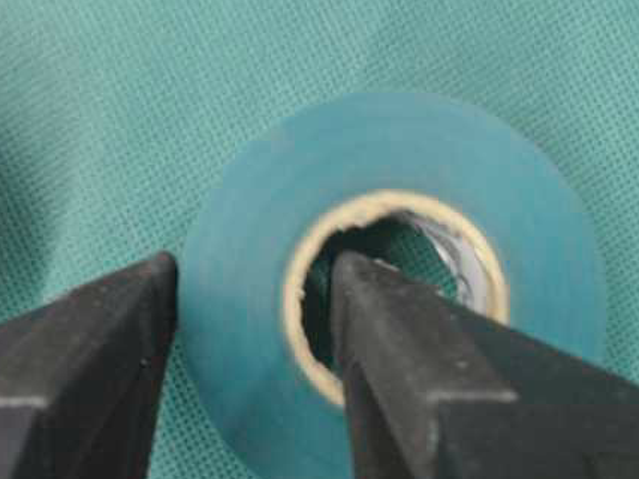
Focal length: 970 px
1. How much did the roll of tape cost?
The photo doesn't show a price, so I can't tell.
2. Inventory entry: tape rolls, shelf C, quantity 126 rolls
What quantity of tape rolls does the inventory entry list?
126 rolls
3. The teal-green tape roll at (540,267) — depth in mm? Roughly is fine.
approx. 163 millimeters
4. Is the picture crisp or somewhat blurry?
Somewhat blurry
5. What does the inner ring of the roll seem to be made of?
It seems to be made of cardboard.
